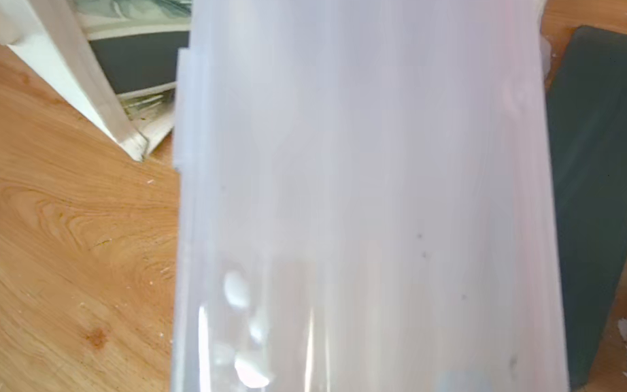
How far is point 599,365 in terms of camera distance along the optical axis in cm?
22.2

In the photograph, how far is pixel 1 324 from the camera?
1.221 ft

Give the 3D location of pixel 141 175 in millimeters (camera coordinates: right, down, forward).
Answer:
(-134, -16, 385)

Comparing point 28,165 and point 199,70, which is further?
point 28,165

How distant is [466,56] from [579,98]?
0.205m

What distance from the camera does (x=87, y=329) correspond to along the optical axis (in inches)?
13.55

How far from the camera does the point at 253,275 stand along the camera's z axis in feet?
0.299

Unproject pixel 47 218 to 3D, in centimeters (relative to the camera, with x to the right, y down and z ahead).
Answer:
(-21.2, 1.6, 40.1)

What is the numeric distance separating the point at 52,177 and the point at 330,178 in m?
0.393

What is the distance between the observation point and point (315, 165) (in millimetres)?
95

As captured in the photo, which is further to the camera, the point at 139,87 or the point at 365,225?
the point at 139,87

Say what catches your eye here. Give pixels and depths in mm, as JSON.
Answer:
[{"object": "dark flat case", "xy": [604, 180], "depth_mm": 233}, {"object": "long frosted pencil case", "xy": [366, 136], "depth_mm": 95}]

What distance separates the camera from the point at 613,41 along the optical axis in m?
0.259

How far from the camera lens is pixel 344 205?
3.66 inches

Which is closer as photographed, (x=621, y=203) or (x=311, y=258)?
(x=311, y=258)

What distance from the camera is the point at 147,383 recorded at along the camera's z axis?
31.1cm

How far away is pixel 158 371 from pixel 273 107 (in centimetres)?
26.3

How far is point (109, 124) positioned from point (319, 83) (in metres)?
0.271
